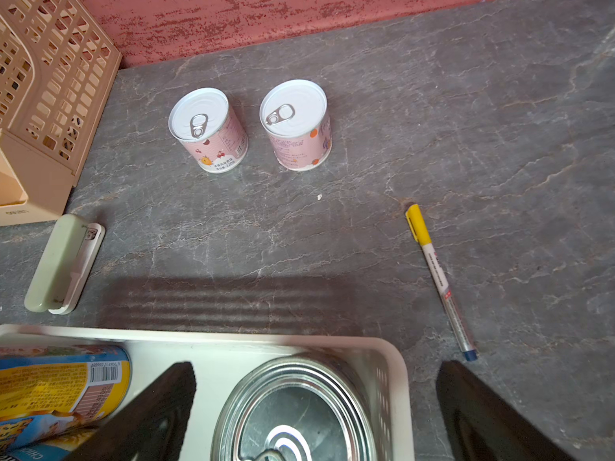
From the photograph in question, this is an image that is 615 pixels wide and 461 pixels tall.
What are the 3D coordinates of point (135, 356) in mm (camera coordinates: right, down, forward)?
(-179, 123, 279)

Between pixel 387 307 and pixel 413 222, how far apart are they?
0.281 feet

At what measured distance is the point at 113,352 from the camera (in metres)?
0.27

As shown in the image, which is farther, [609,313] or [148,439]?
[609,313]

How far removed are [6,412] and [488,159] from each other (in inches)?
18.12

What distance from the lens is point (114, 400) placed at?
0.26m

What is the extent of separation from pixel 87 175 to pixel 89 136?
0.07 metres

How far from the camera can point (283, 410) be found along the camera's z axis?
144 millimetres

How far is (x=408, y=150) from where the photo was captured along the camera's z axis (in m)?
0.31

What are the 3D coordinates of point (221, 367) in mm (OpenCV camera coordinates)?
(-83, 125, 260)

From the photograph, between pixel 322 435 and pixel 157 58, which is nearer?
pixel 322 435

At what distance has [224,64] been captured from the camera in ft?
1.43

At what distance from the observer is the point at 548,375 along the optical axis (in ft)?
0.71

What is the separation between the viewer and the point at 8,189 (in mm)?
377

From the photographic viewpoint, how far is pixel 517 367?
22.1 centimetres

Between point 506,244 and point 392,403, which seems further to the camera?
point 506,244

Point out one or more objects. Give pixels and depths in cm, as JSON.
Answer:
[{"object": "white basket", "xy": [225, 338], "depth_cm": 19.0}, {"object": "yellow-labelled can", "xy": [32, 392], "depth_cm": 19.3}, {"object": "yellow-capped pen", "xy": [440, 281], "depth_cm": 24.6}, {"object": "beige stapler-like bar", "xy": [60, 266], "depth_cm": 29.7}]

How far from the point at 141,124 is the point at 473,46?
1.630 feet
